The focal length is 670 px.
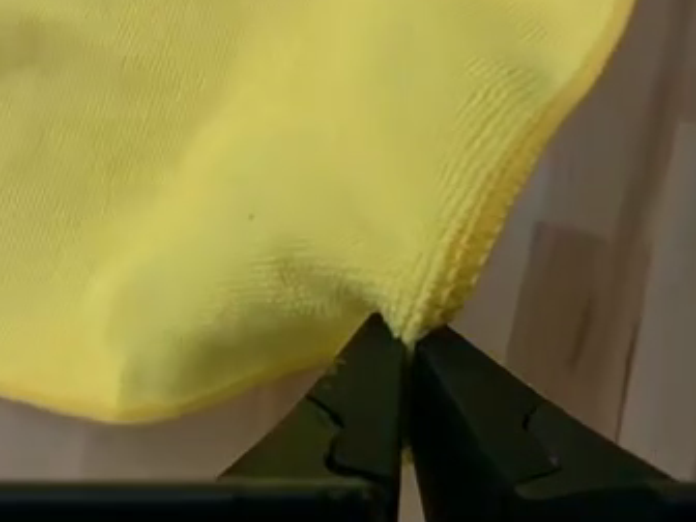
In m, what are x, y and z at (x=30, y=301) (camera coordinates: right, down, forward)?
(-0.109, 0.014, 0.231)

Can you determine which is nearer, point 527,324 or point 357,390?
point 357,390

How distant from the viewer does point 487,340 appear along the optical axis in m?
0.239

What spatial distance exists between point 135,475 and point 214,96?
0.441ft

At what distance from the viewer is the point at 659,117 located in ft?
0.812

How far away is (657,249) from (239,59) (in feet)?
0.544

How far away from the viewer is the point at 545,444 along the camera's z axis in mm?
65

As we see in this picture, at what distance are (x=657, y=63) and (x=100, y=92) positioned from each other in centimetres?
20.8

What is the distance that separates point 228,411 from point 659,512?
20.9 cm

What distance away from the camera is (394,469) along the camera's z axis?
0.061 m

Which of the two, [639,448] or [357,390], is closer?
[357,390]

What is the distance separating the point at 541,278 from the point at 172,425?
14.0cm

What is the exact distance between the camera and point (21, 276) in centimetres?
23.2

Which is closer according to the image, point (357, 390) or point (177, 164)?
point (357, 390)

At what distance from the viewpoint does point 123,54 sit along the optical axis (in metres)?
0.239

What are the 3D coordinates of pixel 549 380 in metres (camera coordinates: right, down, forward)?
(0.071, 0.042, 0.238)

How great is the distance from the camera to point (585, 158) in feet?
0.807

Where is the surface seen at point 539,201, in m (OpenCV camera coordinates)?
(0.070, -0.022, 0.244)

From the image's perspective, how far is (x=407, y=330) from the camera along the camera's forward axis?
0.096 m

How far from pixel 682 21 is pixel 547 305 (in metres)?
0.123

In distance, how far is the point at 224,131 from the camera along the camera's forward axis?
0.754ft
